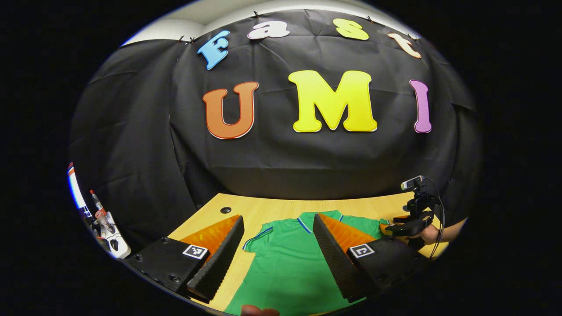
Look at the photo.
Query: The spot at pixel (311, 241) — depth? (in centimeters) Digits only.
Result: 36.2
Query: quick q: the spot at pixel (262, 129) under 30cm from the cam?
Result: no
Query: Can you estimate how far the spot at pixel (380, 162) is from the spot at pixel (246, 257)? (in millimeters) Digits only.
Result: 624
